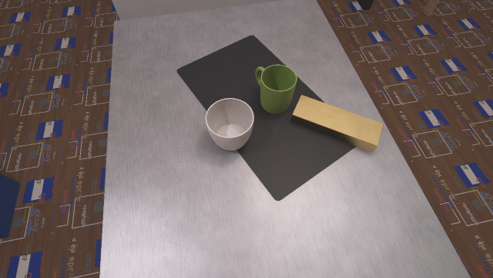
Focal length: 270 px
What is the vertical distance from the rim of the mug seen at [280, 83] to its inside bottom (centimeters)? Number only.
8.6
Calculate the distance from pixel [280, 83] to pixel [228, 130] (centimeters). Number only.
17.9
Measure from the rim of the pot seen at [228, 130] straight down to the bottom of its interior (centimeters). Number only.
7.9
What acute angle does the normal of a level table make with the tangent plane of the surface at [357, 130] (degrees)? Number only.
90
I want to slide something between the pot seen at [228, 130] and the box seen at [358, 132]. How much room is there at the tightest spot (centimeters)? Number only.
10.2
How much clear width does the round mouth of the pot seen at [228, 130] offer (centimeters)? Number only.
9.8
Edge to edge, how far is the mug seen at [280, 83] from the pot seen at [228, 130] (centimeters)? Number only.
5.9
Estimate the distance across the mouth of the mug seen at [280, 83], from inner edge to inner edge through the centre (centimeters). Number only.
7.8
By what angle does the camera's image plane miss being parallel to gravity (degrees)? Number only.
59
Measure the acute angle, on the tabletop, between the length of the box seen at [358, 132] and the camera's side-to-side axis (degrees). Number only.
25
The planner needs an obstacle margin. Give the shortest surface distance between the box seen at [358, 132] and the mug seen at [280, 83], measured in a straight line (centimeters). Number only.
1.7
